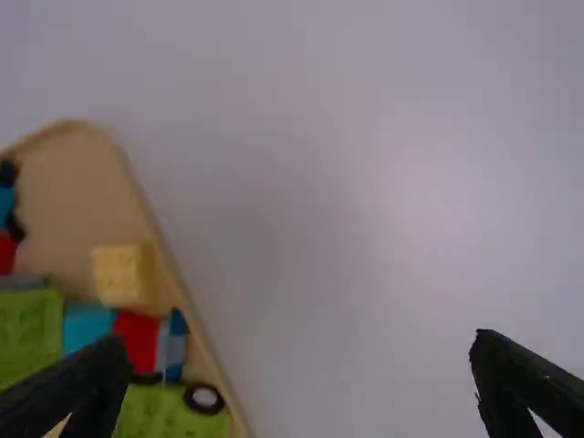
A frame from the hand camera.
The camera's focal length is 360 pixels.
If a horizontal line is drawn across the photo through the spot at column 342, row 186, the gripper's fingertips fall below it.
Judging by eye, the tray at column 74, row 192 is 10.3 in from the camera.
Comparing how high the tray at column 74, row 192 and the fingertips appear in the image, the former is higher.
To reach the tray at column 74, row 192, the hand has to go left.
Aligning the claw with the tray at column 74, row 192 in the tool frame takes 6.6 in left and 0.9 in down.
